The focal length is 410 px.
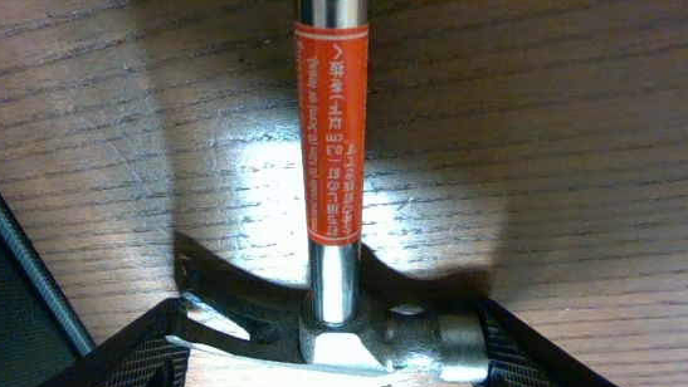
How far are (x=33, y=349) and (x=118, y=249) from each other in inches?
1.33

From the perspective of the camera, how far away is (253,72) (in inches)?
2.63

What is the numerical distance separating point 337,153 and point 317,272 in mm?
25

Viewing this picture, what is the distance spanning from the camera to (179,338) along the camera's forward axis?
0.283 ft

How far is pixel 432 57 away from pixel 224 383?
0.350 ft

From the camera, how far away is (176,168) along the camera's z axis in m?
0.08

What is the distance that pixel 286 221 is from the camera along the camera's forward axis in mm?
84

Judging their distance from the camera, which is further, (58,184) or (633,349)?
(633,349)

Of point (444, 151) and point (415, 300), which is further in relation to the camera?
point (415, 300)

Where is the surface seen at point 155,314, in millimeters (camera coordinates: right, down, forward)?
(-38, 25, 81)

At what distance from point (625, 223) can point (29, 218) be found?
0.12 metres

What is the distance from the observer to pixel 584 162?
2.96 inches

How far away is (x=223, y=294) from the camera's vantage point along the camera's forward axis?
93 millimetres

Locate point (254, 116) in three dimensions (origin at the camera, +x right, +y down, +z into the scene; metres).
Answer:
(-0.016, -0.014, 0.071)

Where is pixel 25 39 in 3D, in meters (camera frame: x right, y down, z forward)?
(-0.053, -0.026, 0.064)

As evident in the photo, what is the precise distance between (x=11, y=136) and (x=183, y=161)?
0.109ft

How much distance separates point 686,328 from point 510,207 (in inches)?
2.29

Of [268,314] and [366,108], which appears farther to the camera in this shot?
[268,314]

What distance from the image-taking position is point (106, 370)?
0.199ft

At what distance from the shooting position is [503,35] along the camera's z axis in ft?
0.21

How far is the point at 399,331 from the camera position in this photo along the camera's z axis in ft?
0.29
